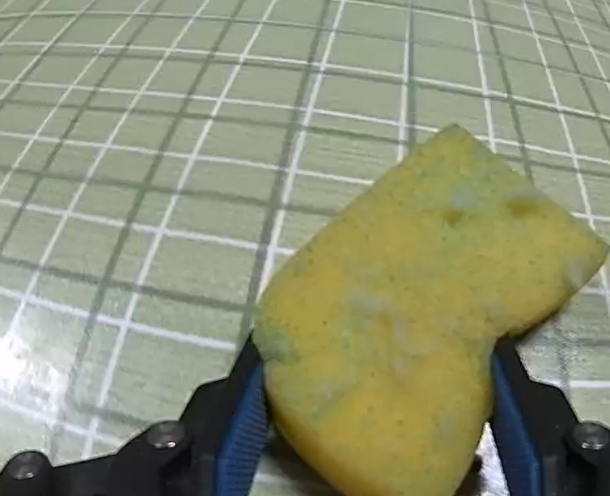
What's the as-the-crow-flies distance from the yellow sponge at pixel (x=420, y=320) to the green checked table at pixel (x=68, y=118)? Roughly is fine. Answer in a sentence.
The Euclidean distance from the yellow sponge at pixel (x=420, y=320) to the green checked table at pixel (x=68, y=118) measures 168 millimetres.

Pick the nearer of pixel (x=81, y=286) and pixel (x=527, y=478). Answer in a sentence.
Depth-wise, of pixel (x=81, y=286) and pixel (x=527, y=478), the nearer is pixel (x=527, y=478).

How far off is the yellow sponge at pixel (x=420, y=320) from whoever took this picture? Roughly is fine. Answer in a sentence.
The photo places the yellow sponge at pixel (x=420, y=320) at a depth of 110 millimetres.

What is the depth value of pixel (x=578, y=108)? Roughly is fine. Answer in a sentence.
In camera coordinates, pixel (x=578, y=108) has a depth of 204 millimetres.

